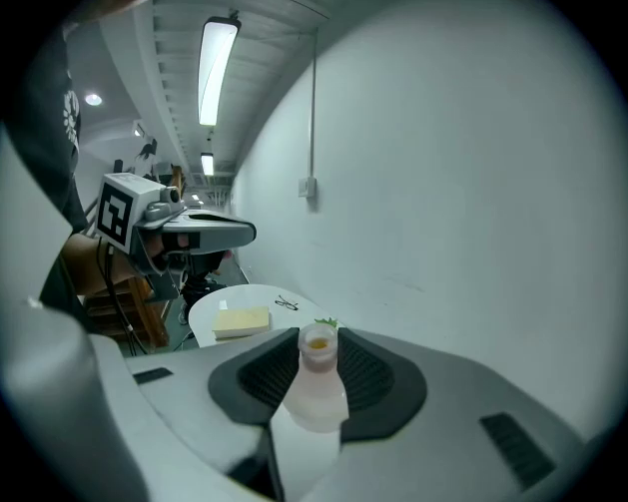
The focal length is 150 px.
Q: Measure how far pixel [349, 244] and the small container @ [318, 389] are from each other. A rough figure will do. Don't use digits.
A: nineteen inches
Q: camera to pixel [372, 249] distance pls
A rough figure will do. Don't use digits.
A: eighteen inches
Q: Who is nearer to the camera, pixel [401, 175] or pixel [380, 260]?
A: pixel [401, 175]
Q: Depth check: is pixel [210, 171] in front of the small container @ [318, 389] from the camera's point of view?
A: no
